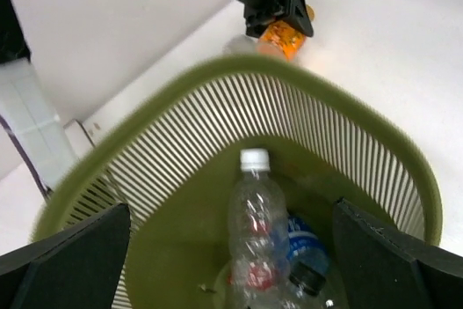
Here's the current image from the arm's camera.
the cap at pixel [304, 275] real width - 2 cm
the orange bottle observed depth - 61 cm
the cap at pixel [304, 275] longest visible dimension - 3 cm
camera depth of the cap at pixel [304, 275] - 31 cm
